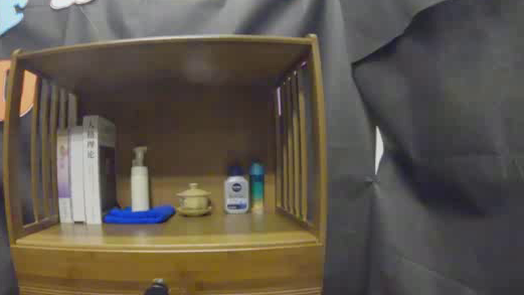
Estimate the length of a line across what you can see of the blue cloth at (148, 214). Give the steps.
Physical size ≈ 16.2 cm
Edges: (103, 218), (173, 213)
Size in pixels = √((173 − 103)² + (218 − 213)²) = 70 px
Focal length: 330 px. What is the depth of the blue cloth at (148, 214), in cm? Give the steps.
Distance = focal length × physical size / size in pixels = 330 × 16.2 / 70 = 76.4 cm
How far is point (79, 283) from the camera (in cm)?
48.5
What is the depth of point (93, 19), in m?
1.091
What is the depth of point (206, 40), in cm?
51.4
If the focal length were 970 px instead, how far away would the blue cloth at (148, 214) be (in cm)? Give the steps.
Distance = focal length × physical size / size in pixels = 970 × 16.2 / 70 = 224.5 cm
